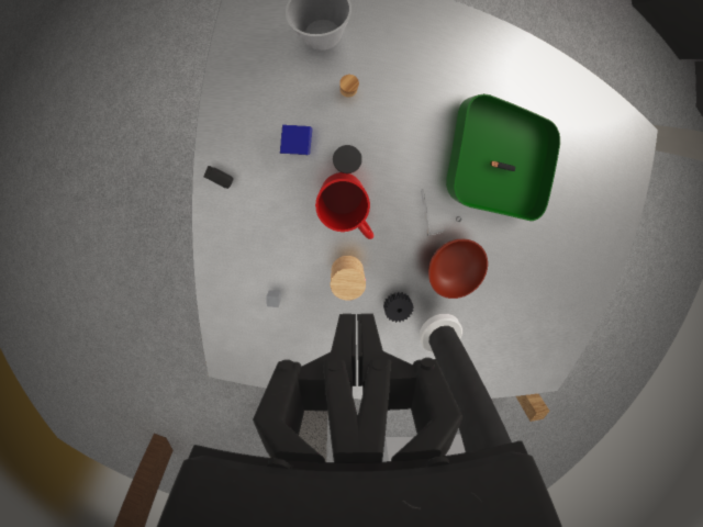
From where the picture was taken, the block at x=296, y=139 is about 38 cm away.
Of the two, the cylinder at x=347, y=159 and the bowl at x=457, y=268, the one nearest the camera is the cylinder.
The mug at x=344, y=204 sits 45 cm from the camera.
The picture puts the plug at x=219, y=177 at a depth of 41 cm.
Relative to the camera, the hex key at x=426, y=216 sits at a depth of 47 cm.
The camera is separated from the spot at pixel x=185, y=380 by 159 cm.
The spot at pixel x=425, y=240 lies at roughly 49 cm from the camera.
